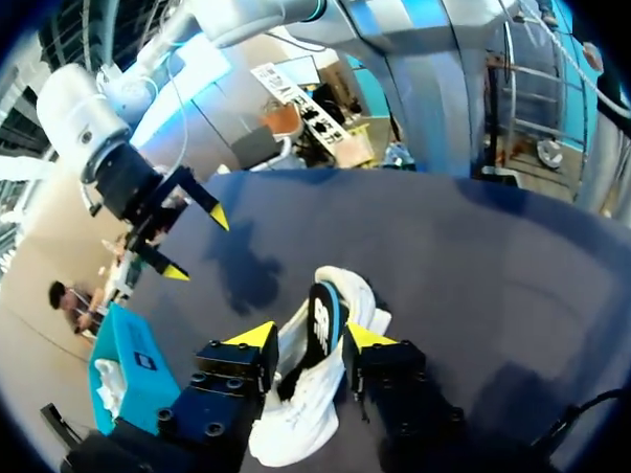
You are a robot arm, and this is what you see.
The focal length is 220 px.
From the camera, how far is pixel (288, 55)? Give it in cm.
217.4 cm
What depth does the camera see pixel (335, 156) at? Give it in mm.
1968 mm
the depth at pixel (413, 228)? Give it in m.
0.345 m
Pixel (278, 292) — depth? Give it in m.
0.387 m
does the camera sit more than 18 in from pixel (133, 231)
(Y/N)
N
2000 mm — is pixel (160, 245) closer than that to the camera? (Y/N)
Y
